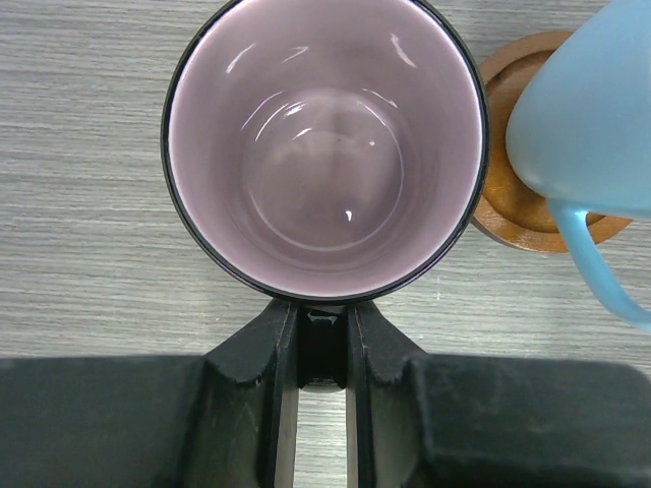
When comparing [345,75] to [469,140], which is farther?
[345,75]

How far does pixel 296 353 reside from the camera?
106mm

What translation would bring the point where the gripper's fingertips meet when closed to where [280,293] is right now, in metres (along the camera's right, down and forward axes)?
(-0.010, -0.004, -0.044)

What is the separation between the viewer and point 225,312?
0.209 metres

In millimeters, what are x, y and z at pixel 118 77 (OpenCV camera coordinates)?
(-106, -86, 202)

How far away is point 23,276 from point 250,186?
15.1cm

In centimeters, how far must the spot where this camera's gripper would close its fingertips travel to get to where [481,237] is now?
10.5

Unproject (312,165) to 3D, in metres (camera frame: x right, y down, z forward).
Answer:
(-0.005, -0.030, 0.146)

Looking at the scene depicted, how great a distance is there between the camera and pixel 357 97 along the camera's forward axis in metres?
0.139

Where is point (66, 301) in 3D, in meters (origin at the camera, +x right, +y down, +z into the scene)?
(-0.137, 0.029, 0.208)

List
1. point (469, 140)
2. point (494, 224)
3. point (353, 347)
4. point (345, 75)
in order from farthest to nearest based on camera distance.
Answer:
point (494, 224), point (345, 75), point (469, 140), point (353, 347)

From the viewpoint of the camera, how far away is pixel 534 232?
0.198 metres

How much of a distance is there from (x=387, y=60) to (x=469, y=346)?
0.153m

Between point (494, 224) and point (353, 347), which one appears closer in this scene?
point (353, 347)

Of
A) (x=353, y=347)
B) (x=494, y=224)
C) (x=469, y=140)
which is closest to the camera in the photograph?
(x=353, y=347)

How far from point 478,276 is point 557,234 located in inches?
1.70

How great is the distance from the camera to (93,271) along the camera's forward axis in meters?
0.208

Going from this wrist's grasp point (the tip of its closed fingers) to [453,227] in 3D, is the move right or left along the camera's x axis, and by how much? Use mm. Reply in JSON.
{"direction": "right", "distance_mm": 35}

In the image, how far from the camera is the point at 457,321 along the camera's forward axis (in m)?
0.211

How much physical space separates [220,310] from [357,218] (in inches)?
4.00

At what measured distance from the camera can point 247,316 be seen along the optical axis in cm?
21.0

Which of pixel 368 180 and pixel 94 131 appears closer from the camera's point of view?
pixel 368 180

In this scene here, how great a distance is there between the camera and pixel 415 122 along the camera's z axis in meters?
0.132

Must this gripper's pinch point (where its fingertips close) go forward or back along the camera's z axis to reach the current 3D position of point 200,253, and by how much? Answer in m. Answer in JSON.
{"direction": "forward", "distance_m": 0.058}

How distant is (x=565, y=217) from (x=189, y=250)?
0.179 m

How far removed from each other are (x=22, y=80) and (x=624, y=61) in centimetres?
25.6

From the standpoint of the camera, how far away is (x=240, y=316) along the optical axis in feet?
0.688
